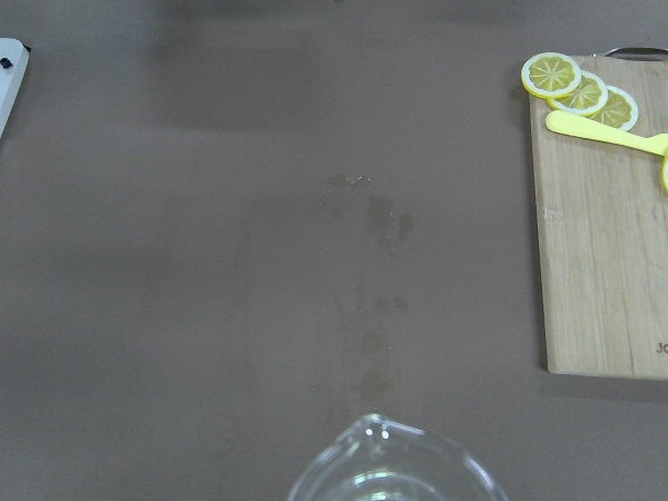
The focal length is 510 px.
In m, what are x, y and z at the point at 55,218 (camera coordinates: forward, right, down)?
(0.527, -0.283, -0.032)

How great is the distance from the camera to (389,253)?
0.488m

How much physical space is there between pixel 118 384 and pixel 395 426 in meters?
0.247

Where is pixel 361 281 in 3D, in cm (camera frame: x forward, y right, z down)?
(48.0, 2.6, 2.9)

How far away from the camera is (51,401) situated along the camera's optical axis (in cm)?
45.9

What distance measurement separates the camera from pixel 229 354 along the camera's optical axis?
463 mm

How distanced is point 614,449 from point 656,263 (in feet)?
0.539

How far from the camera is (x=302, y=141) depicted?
21.28 inches

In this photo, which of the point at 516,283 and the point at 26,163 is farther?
the point at 26,163

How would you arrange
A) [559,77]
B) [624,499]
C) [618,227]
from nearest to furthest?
[624,499], [618,227], [559,77]

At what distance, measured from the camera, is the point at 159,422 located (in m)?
0.446

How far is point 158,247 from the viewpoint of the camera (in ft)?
1.663

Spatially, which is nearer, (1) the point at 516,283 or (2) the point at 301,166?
(1) the point at 516,283

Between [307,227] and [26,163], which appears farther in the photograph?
[26,163]

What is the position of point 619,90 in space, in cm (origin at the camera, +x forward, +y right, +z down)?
(50.9, 28.5, -15.9)

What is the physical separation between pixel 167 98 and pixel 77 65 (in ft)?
0.407

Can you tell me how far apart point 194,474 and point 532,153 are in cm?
43.4

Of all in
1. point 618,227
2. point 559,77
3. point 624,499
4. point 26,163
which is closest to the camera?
point 624,499

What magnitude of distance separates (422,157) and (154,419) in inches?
13.88

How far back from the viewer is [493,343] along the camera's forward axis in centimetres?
45.1

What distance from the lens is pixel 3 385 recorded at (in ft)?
1.533

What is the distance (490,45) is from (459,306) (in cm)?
30.3

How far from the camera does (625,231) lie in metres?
0.462
